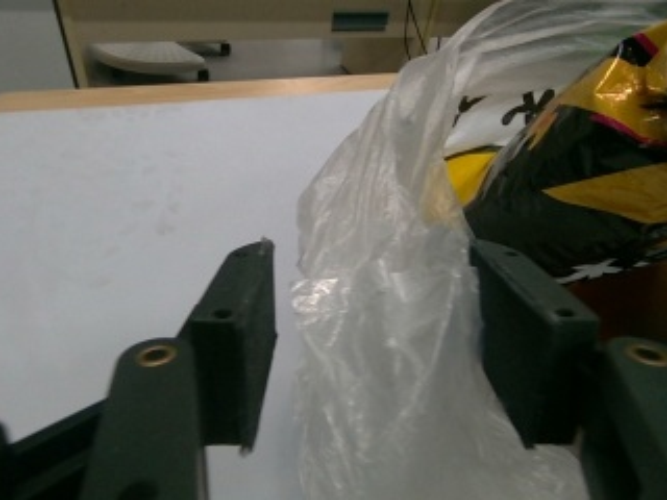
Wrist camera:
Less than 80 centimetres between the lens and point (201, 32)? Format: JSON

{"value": false}

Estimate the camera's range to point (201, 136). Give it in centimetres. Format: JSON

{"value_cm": 37.8}

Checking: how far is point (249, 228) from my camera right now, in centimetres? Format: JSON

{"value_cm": 29.9}

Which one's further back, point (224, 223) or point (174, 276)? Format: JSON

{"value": "point (224, 223)"}

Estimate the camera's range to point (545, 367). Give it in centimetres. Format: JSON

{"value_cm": 7.4}

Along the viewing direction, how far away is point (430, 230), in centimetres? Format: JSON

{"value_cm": 12.9}

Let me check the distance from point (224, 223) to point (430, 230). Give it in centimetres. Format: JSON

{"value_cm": 19.7}

